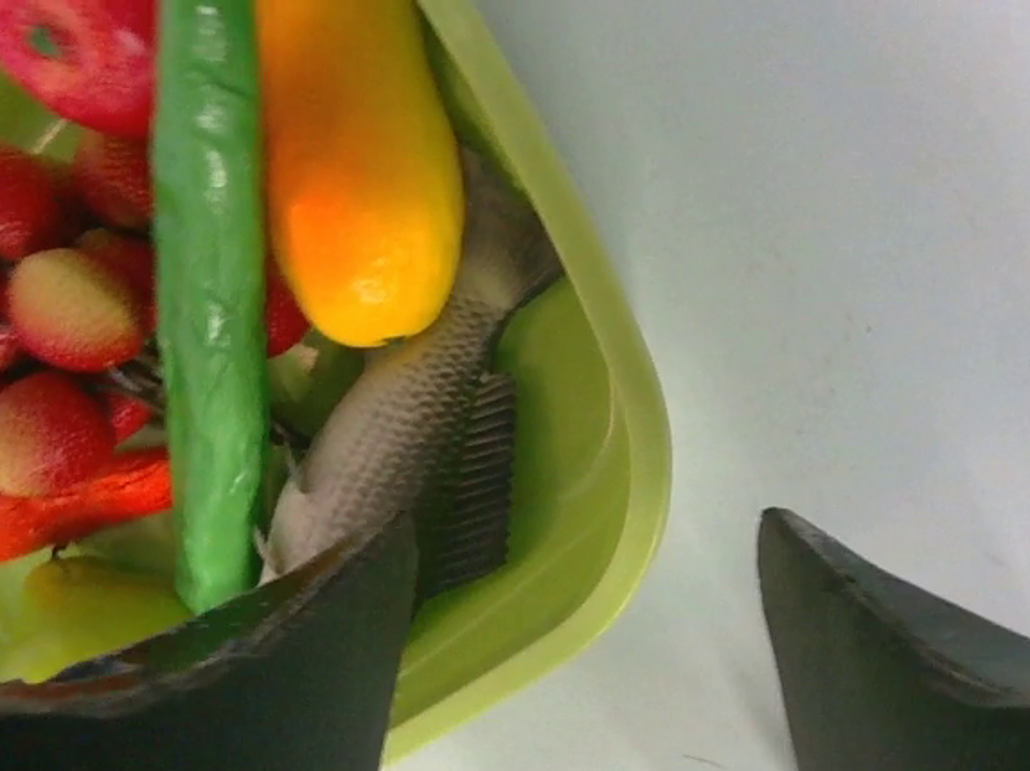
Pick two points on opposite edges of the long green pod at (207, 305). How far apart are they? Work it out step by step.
Physical size: about 2.9 cm
Opposite edges: (159, 307), (264, 303)
Size in pixels = sqrt((264 - 159)^2 + (307 - 303)^2) = 105 px
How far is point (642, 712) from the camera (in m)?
0.274
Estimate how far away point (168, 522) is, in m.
0.315
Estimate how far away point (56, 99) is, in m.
0.216
